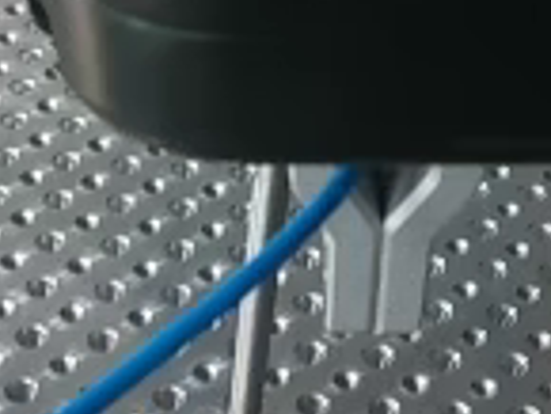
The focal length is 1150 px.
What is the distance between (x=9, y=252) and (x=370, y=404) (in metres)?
0.120

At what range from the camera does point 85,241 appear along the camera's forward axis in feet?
1.176

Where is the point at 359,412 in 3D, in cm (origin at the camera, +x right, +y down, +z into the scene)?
(2.3, 5.7, 31.8)

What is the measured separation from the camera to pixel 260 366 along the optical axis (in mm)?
272

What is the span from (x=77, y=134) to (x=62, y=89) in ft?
0.091

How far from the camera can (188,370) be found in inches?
12.73

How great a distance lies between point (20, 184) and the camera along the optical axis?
37.7 cm

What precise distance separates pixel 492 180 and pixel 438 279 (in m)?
0.056

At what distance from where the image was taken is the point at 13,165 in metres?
0.384

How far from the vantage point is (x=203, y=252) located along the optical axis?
36.1 cm

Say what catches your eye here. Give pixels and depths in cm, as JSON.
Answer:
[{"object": "thin post", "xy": [248, 347], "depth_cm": 26.7}]

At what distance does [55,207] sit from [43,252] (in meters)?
0.024

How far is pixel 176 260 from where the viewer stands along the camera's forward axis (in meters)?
0.357

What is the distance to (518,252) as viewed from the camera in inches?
14.88

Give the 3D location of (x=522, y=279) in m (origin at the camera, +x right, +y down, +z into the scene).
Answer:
(0.078, 0.023, 0.364)
